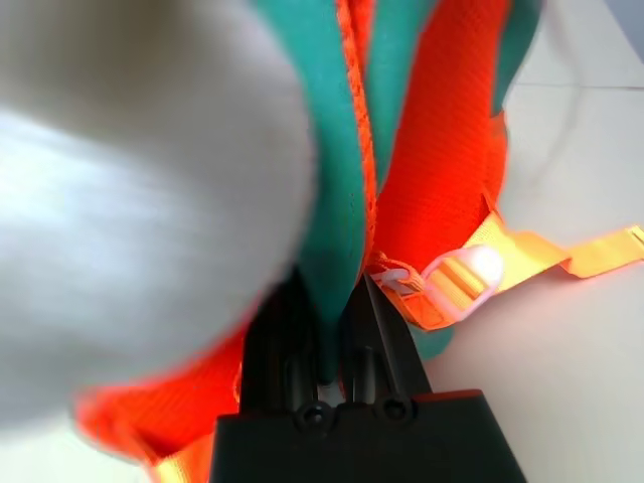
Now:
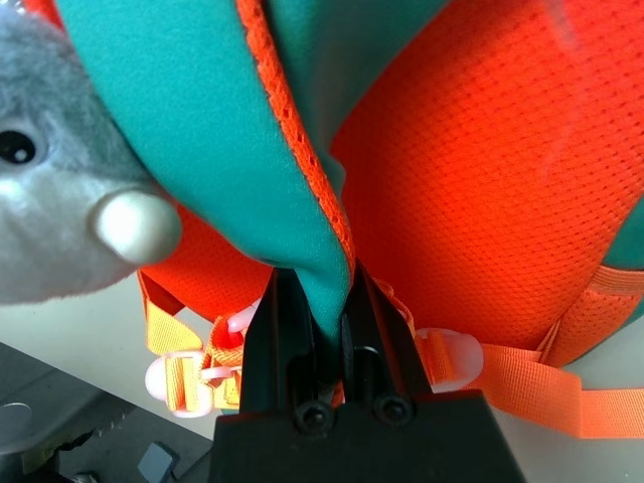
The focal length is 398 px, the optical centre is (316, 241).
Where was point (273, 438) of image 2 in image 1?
on the gripper
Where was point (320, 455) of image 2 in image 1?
on the gripper
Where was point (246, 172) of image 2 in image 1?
moved
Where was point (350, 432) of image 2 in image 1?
on the gripper
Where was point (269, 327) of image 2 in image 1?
on the gripper
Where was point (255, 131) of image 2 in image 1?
moved
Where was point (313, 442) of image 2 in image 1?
on the gripper
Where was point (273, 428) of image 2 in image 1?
on the gripper
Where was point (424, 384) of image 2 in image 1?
on the gripper
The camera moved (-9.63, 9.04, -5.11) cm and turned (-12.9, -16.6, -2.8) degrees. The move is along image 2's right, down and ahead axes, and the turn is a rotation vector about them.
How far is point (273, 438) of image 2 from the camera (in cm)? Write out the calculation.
Match in image 1: it moves with the camera, so can't triangulate
Estimated depth ≈ 6.5 cm
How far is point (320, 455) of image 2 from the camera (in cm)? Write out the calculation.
Match in image 1: it moves with the camera, so can't triangulate
Estimated depth ≈ 6.2 cm
